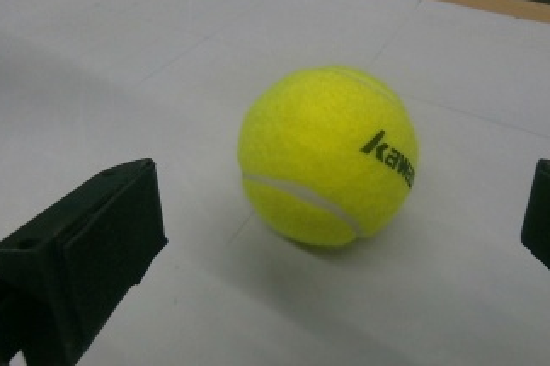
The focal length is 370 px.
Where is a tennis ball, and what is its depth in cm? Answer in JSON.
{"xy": [327, 148], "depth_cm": 10.9}
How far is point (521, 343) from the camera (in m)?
0.127
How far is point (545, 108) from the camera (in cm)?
21.7
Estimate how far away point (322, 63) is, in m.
0.247
